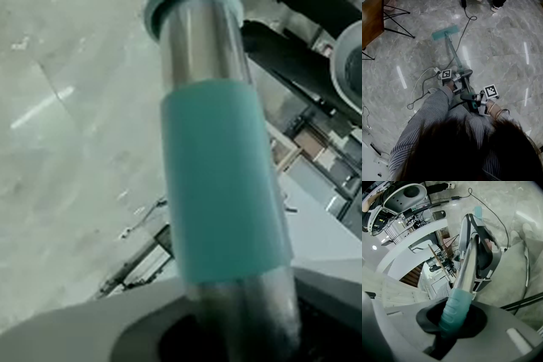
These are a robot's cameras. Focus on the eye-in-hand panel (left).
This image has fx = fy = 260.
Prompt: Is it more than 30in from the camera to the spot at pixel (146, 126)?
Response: yes

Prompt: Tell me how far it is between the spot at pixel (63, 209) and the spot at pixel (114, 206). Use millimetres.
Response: 561

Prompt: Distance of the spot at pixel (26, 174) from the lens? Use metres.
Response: 0.975

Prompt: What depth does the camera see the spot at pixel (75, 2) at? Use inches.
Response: 22.6

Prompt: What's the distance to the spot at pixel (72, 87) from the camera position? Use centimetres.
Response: 81.5

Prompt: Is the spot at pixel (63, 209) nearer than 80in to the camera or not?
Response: yes

